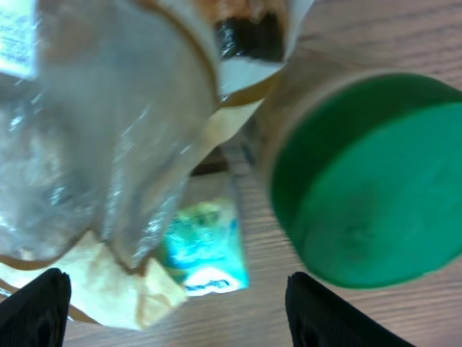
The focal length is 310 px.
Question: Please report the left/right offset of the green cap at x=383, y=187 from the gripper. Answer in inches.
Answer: right: 2.1

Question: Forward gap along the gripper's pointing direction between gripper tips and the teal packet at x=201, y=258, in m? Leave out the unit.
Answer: 0.063

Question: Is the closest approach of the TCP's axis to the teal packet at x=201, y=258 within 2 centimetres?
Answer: no

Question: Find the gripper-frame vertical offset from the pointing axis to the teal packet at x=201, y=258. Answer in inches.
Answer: down: 1.6

